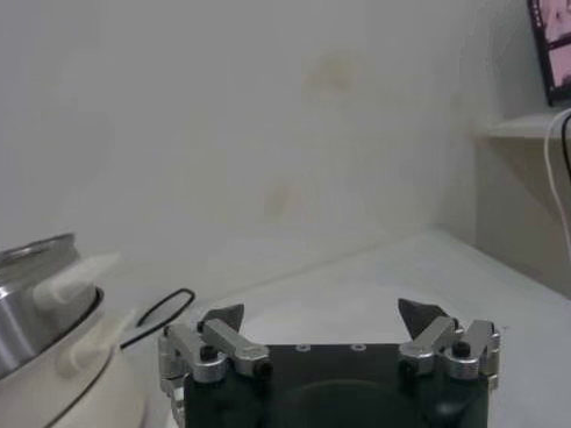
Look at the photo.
Distance of the surface at (318, 33) from the lens?
Answer:
About 0.642 m.
Give me the direct distance from the surface at (479, 329) to the surface at (558, 318).
Answer:
About 0.291 m.
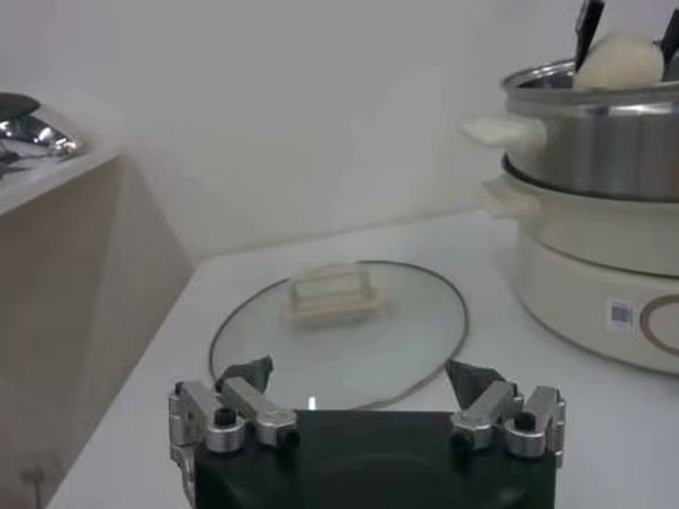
Distance of the surface at (321, 282) from the lens?
Answer:
About 0.504 m.
Give me the direct distance from the surface at (237, 91) to the surface at (321, 282).
Answer:
About 0.325 m.
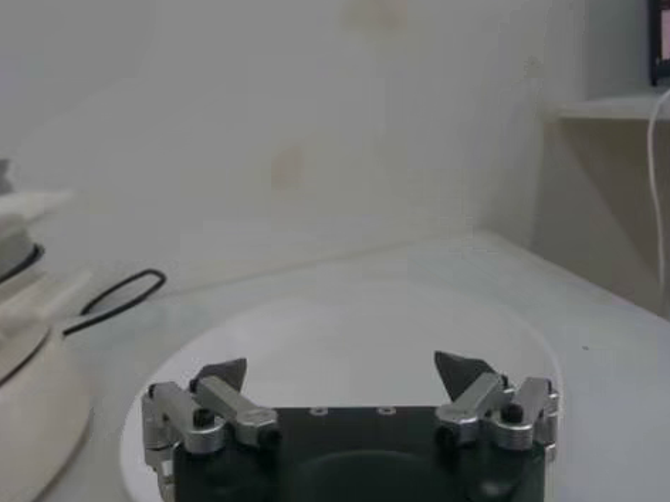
Distance of the surface at (163, 345) from the lens?
Answer:
About 0.501 m.
Give me the direct distance from the bare plate at (359, 335) to the surface at (232, 326).
Answer:
About 0.128 m.
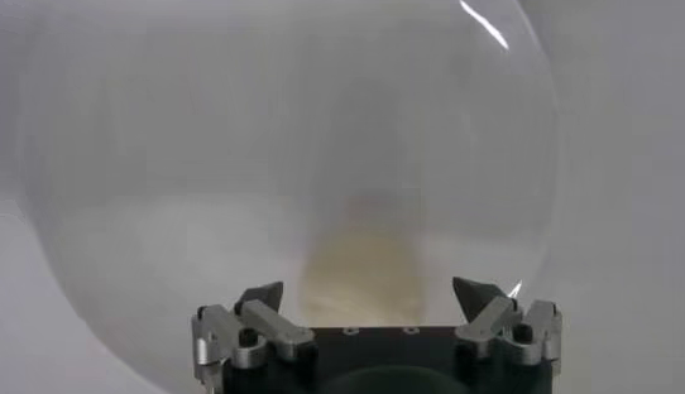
Distance of the surface at (489, 220) from the lens?
Answer:
About 0.275 m.
Give me the direct distance from the plate at (262, 118) to the baozi at (362, 269).
Answer:
About 0.114 m.
